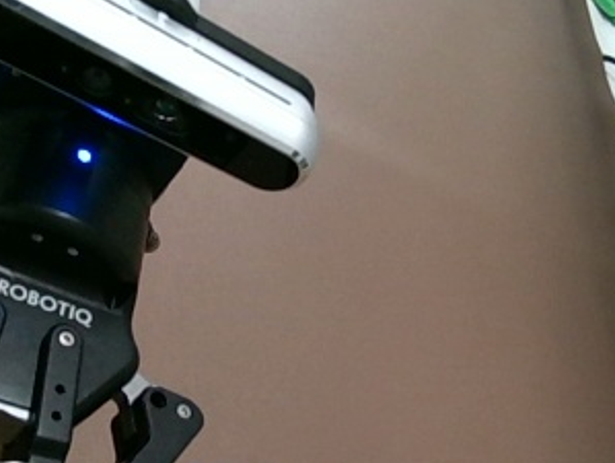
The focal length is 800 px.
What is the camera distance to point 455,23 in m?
0.792

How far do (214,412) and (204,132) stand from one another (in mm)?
220

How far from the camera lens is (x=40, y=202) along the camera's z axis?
21.3 centimetres

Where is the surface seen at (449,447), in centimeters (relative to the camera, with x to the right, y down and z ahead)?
(8.1, 12.3, 44.9)

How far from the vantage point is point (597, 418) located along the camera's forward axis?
525mm

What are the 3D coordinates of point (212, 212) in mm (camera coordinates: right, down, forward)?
(-57, -10, 481)

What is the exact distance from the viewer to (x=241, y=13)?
0.632 metres

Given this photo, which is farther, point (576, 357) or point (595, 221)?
point (595, 221)

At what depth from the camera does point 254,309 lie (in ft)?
1.464

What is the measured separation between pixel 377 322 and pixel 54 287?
288 millimetres

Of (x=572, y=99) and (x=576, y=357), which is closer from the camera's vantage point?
(x=576, y=357)

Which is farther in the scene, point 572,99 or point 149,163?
point 572,99

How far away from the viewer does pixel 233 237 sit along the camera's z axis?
1.559ft

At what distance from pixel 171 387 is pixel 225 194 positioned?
14.7 centimetres

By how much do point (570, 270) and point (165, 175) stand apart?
1.439 feet

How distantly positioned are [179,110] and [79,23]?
1.20 inches

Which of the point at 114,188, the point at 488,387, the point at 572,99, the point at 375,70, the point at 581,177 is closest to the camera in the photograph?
the point at 114,188

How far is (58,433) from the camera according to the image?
20.0 centimetres

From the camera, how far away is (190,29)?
0.203 metres

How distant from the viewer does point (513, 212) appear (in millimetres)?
633

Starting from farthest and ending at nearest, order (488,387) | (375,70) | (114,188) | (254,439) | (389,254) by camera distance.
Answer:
(375,70)
(389,254)
(488,387)
(254,439)
(114,188)

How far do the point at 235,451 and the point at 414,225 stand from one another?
0.240 meters

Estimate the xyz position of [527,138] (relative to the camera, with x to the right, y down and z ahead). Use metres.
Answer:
(0.189, -0.078, 0.715)
